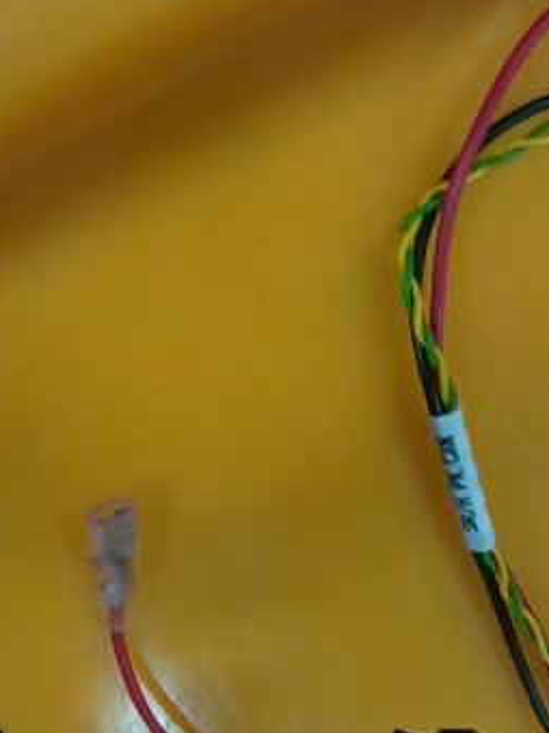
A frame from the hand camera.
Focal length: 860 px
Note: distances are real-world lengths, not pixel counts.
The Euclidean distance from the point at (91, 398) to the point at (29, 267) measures 0.9in.
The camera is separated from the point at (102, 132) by 4.4in.
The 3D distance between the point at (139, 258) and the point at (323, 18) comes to 1.6in.
